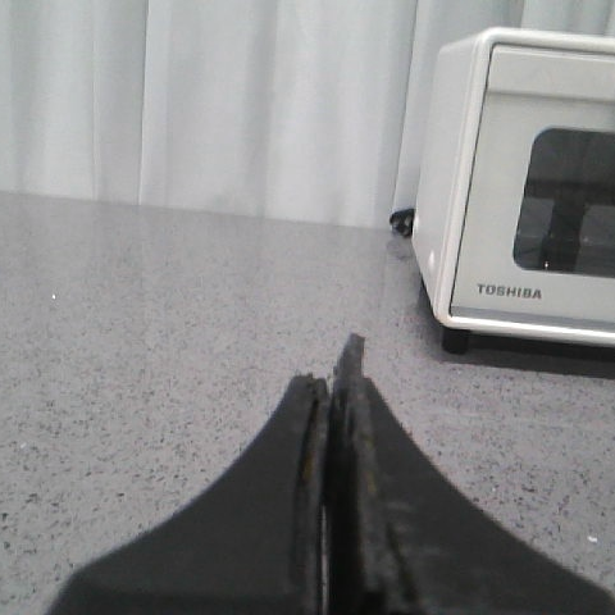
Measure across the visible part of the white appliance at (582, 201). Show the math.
Actual size ≈ 17.8 cm
Opposite edges: (578, 342), (587, 37)
Size in pixels = √((587 - 578)² + (342 - 37)²) = 305 px
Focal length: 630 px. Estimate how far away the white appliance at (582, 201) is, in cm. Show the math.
Distance = focal length × actual size / size in pixels = 630 × 17.8 / 305 = 36.8 cm
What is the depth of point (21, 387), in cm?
33.4
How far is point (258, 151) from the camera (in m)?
0.763
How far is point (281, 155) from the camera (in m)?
0.765
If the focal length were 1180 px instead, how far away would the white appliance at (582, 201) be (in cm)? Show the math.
Distance = focal length × actual size / size in pixels = 1180 × 17.8 / 305 = 68.9 cm
